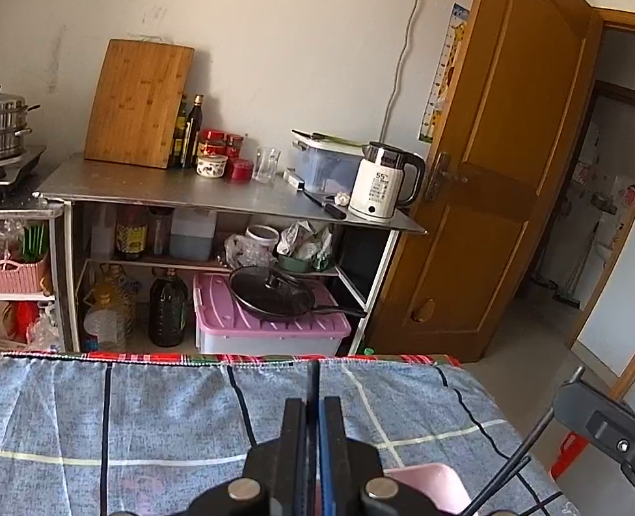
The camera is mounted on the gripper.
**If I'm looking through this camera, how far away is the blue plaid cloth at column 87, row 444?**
0.330 m

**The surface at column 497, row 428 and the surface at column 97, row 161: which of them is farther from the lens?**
the surface at column 97, row 161

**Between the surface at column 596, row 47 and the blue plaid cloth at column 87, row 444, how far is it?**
2.199 m

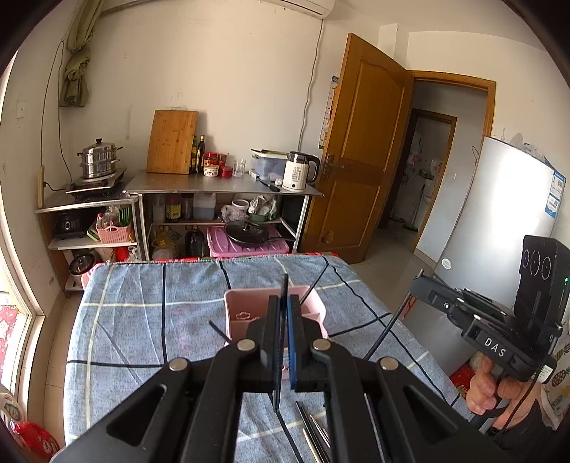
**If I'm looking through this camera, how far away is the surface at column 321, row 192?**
1.514 m

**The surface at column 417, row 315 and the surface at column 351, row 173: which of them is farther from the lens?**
the surface at column 351, row 173

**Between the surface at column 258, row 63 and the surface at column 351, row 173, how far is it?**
1.091 m

